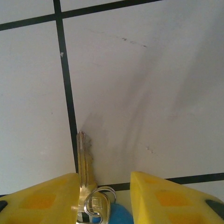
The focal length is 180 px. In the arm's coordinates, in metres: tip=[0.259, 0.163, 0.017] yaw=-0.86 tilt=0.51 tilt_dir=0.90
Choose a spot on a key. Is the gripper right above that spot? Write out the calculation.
Key: pixel (84, 159)
Going straight down, the gripper lands at: (106, 175)
Gap right in the picture: about -0.011 m
Gap up in the picture: about 0.010 m
Picture right, in the arm's axes = (cos(yaw), sin(yaw)) = (cos(-0.86), sin(-0.86)) = (0.652, -0.758)
Picture up, in the arm's axes = (-sin(yaw), cos(yaw)) = (0.758, 0.652)
Move = gap right * picture right + gap up * picture up = -0.011 * (0.652, -0.758) + 0.010 * (0.758, 0.652) = (0.000, 0.015) m
New position = tip + move = (0.259, 0.163) + (0.000, 0.015) = (0.259, 0.178) m
Distance to move = sqrt(0.000^2 + 0.015^2) = 0.015 m
Lined up (within 0.02 m)? 0.015 < 0.02, so yes
